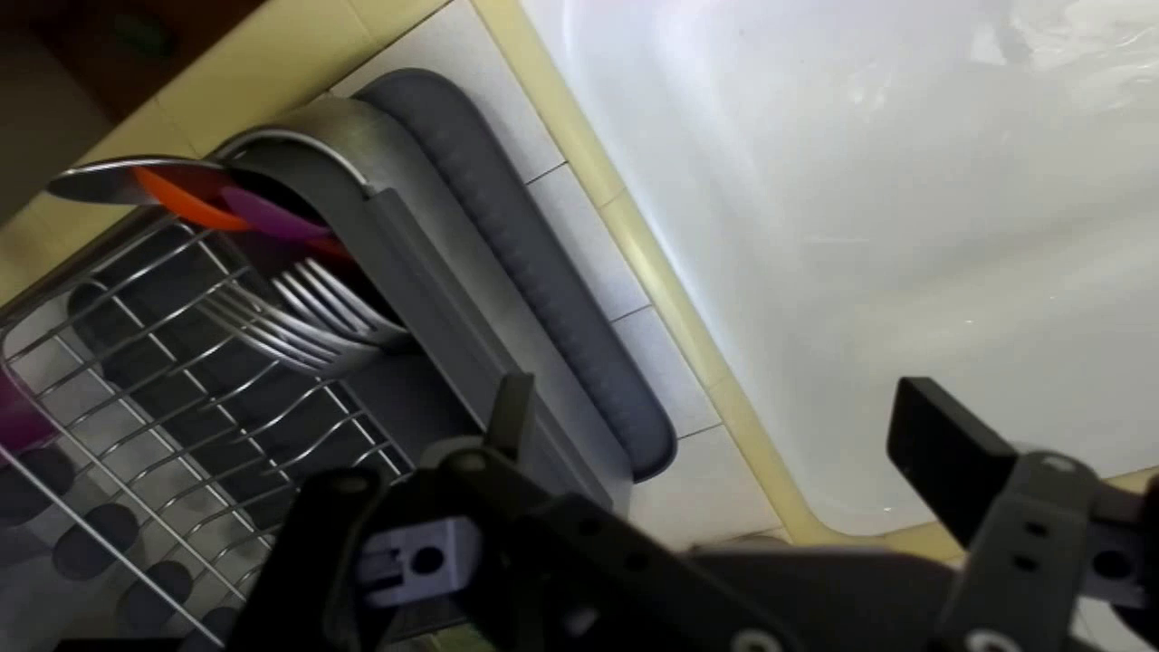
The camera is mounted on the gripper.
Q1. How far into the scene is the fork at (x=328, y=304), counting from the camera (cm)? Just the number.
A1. 28

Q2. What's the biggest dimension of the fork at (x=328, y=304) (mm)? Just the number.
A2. 50

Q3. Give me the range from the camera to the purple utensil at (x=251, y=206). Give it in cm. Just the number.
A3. 25

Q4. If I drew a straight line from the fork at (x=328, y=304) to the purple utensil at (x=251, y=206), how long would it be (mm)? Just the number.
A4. 48

